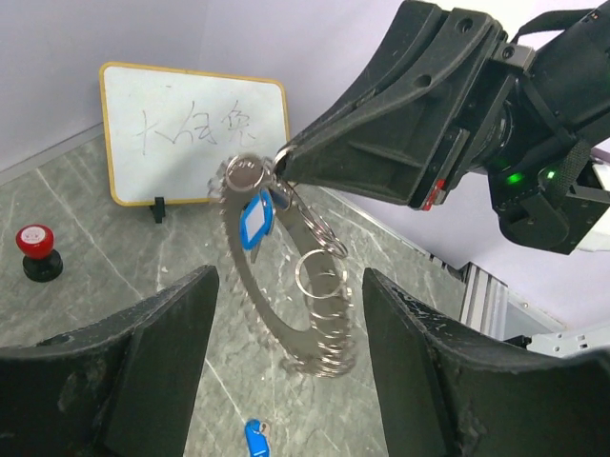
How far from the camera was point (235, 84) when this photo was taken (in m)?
0.634

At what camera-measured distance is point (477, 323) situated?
0.700m

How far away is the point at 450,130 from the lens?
0.648 ft

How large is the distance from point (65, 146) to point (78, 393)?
26.10 inches

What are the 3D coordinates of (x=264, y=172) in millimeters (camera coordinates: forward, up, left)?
(175, 27, 19)

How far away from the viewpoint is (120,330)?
0.082m

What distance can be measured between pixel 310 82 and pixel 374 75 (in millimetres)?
548

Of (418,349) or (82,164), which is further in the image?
(82,164)

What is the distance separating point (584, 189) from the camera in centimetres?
26.1

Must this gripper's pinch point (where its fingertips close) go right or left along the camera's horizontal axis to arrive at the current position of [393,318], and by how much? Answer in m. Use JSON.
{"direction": "right", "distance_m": 0.023}

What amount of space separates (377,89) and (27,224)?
520mm

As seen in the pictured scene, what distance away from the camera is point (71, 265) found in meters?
0.488

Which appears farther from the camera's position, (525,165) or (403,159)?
(525,165)

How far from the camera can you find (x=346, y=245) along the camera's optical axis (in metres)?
0.690

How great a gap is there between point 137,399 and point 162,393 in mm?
14

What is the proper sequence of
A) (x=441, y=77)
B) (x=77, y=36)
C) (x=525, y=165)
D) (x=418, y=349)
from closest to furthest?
(x=418, y=349) < (x=441, y=77) < (x=525, y=165) < (x=77, y=36)

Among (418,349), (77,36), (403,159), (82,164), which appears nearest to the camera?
(418,349)

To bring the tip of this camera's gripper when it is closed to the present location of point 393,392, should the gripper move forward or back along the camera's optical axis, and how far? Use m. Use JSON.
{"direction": "back", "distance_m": 0.048}

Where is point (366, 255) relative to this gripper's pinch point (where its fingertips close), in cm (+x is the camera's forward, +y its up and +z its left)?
(54.2, -2.7, -11.4)

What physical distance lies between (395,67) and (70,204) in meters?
0.525

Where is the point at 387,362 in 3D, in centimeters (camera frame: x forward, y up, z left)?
(10.7, -3.8, -2.4)

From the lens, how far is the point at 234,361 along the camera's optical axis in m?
0.489

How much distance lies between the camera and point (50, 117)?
0.575 metres

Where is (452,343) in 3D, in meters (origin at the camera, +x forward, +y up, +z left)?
(0.076, -0.023, -0.030)

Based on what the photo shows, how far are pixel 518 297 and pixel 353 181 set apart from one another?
28.76 inches

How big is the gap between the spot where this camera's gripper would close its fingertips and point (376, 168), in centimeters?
8.2

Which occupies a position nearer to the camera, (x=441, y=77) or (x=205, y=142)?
(x=441, y=77)
